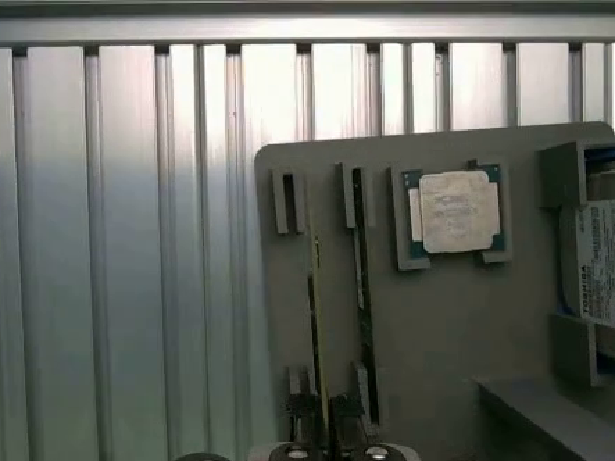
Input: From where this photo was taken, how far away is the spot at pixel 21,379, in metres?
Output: I'd estimate 0.301 m.
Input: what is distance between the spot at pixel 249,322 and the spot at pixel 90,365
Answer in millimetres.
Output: I'd say 93 mm.
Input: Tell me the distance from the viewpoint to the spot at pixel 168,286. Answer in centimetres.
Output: I'd estimate 30.8 cm.
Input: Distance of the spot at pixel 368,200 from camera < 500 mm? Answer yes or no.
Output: Yes.
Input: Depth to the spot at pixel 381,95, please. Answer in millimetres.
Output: Depth: 318 mm.
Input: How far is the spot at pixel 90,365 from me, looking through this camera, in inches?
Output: The camera is 12.0 in from the spot at pixel 90,365.
